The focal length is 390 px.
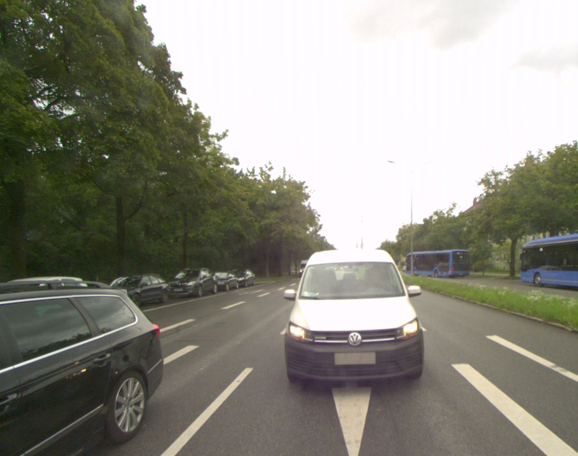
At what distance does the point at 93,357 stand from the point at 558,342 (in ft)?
25.3

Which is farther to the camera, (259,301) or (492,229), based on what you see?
(492,229)

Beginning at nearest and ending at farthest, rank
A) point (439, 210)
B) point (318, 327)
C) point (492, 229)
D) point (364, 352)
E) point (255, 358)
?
point (364, 352)
point (318, 327)
point (255, 358)
point (492, 229)
point (439, 210)

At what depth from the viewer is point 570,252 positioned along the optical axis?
21771mm

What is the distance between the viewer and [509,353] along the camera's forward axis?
6.06 metres

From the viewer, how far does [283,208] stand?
45.1 metres

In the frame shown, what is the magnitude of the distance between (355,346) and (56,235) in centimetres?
3086

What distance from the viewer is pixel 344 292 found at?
7.35 meters

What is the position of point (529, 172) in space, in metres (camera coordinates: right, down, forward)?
(18.54, -4.35, 28.20)

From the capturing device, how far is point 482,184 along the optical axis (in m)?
39.4

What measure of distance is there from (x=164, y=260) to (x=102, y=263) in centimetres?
873

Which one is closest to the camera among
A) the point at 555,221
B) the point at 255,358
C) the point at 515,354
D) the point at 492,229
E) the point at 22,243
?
the point at 515,354

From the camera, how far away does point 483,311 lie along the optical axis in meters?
11.4

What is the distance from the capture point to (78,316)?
11.7 feet

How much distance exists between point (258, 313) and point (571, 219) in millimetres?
26067

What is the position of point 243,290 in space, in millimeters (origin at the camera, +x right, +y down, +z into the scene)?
(-3077, 4620, 28988)

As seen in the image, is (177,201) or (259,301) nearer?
(259,301)

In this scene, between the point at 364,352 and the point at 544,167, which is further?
the point at 544,167

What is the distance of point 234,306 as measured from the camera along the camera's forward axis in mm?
16900

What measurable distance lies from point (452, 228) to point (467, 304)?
43.4m

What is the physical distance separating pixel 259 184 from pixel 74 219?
20.5 metres

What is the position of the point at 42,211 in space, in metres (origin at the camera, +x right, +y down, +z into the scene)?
(-15.04, -0.79, 27.25)

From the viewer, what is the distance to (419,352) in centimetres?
442
